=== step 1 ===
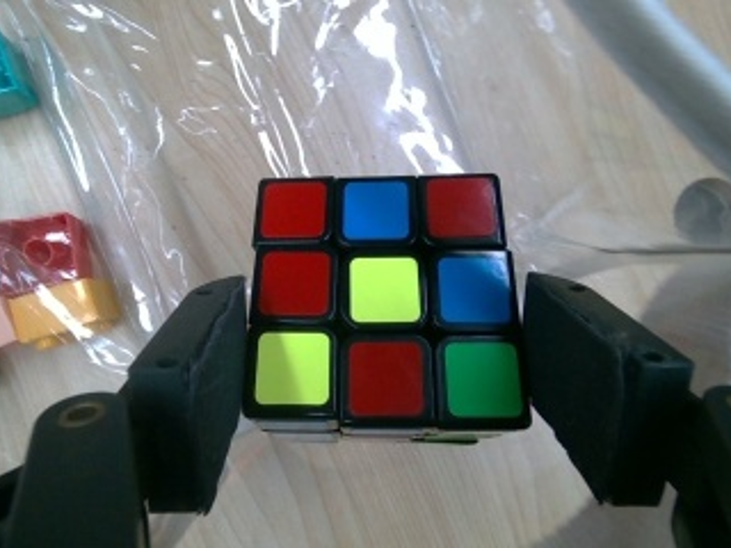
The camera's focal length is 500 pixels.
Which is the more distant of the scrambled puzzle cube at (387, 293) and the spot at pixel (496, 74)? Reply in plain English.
Of the scrambled puzzle cube at (387, 293) and the spot at pixel (496, 74), the one sitting further away is the spot at pixel (496, 74).
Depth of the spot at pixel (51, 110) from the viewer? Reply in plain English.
The distance between the lens and the spot at pixel (51, 110) is 23.0 centimetres.
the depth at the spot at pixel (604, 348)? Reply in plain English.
Judging by eye, the spot at pixel (604, 348) is 7.3 centimetres from the camera.
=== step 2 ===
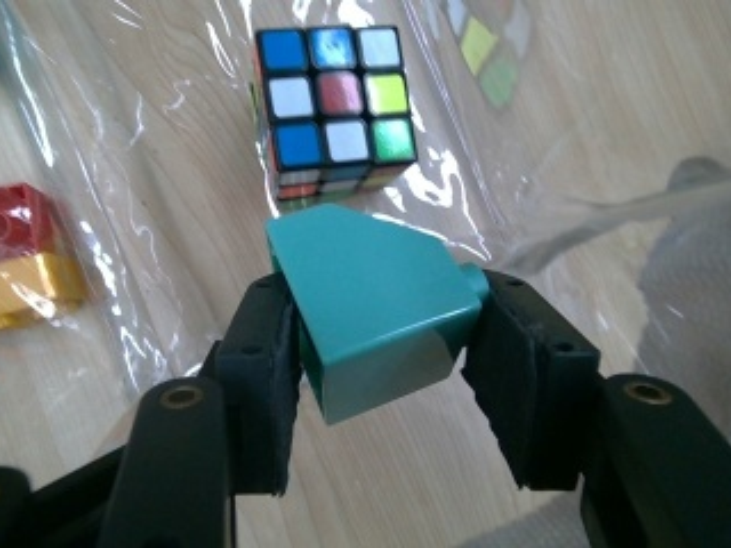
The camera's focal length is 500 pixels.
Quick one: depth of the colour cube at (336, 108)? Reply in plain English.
Along the camera's viewing axis, the colour cube at (336, 108) is 18.7 centimetres out.
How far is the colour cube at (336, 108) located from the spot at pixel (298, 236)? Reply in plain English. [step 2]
distance from the colour cube at (336, 108) to the spot at pixel (298, 236) is roughly 10.3 centimetres
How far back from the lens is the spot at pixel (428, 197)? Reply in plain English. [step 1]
Judging by eye, the spot at pixel (428, 197) is 11.8 centimetres from the camera.
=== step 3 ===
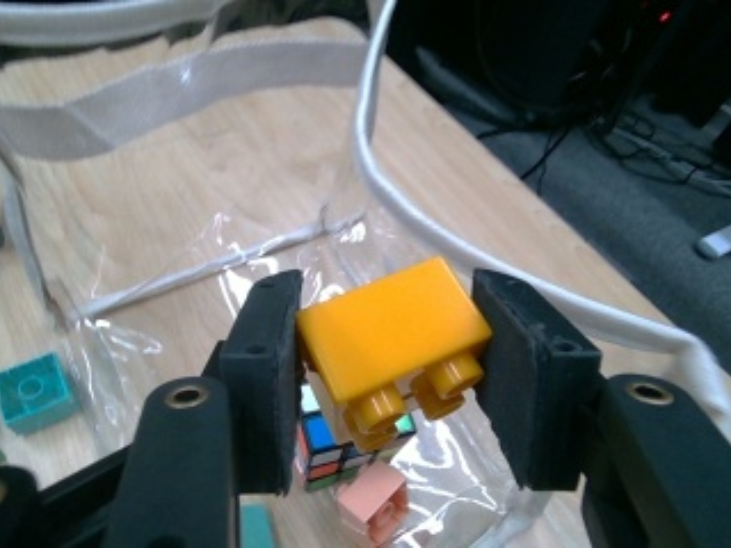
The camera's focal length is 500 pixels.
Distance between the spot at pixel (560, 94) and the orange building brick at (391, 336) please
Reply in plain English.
The estimated distance from the orange building brick at (391, 336) to the spot at pixel (560, 94) is 170.2 centimetres.
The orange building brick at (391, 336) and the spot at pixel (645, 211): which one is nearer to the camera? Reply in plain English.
Checking the orange building brick at (391, 336) against the spot at pixel (645, 211), the one with less depth is the orange building brick at (391, 336).
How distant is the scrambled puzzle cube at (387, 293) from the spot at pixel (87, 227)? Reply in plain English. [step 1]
The real-world distance between the spot at pixel (87, 227) and the scrambled puzzle cube at (387, 293) is approximately 19.0 centimetres.
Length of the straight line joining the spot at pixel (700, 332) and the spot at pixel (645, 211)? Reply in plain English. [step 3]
The estimated distance from the spot at pixel (645, 211) to the spot at pixel (700, 332) is 43.4 centimetres.
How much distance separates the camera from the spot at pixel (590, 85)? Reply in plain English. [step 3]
The spot at pixel (590, 85) has a depth from the camera of 168.8 centimetres.
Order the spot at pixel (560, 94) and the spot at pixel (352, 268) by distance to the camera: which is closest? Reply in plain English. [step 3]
Of the spot at pixel (560, 94) and the spot at pixel (352, 268), the shallower in depth is the spot at pixel (352, 268).
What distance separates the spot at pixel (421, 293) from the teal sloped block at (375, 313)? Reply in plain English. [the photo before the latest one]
Taking depth into account, the spot at pixel (421, 293) and the teal sloped block at (375, 313) are 0.9 centimetres apart.
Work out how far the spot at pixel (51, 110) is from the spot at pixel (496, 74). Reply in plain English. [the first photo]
The straight-line distance between the spot at pixel (51, 110) and the spot at pixel (496, 74) is 23.0 centimetres.
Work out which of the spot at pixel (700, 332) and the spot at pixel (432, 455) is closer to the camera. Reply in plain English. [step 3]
Measured from the camera, the closer of the spot at pixel (700, 332) and the spot at pixel (432, 455) is the spot at pixel (432, 455).
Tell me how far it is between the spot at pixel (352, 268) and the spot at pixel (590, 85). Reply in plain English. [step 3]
Taking depth into account, the spot at pixel (352, 268) and the spot at pixel (590, 85) are 164.2 centimetres apart.
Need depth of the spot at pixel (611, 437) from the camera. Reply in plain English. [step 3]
The depth at the spot at pixel (611, 437) is 6.6 centimetres.
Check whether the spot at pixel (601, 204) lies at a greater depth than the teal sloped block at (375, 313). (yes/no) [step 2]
Yes.
